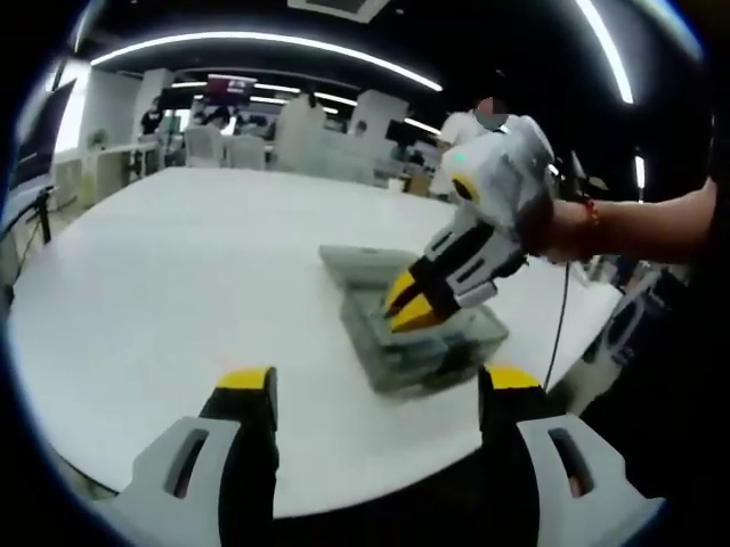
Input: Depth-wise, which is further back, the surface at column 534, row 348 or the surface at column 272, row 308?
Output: The surface at column 534, row 348
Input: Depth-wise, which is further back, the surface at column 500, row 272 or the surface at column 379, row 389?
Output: The surface at column 379, row 389
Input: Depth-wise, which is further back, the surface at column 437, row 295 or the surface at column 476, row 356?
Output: The surface at column 476, row 356
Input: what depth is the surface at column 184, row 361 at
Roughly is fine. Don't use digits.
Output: Fifteen centimetres
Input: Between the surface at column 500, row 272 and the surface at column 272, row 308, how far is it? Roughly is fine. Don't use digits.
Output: Twenty-three centimetres
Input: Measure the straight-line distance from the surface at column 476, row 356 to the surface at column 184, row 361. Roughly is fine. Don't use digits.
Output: Twenty-eight centimetres
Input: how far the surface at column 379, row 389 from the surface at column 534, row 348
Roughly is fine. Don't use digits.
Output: Twenty-six centimetres
